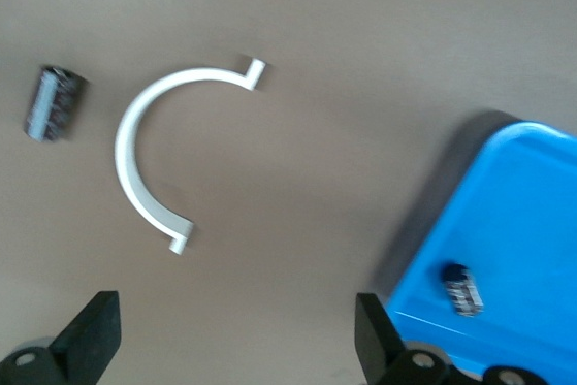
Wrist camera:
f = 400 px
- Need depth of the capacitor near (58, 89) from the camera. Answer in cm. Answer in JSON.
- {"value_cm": 33.1}
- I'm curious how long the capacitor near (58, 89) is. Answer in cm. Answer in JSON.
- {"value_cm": 6.5}
